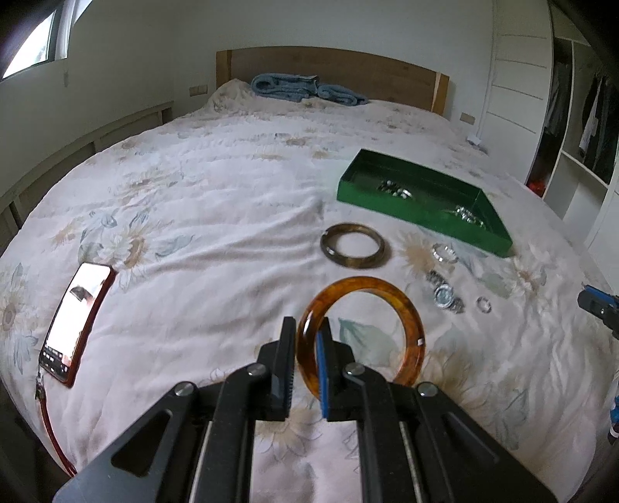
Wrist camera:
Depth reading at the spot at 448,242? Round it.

30 centimeters.

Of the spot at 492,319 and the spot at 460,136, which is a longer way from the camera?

The spot at 460,136 is deeper.

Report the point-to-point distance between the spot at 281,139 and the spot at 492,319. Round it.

Looks like 63 centimeters.

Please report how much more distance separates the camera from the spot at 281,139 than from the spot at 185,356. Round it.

It's 43 centimeters farther away.

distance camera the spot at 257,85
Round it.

It's 117 centimeters away.

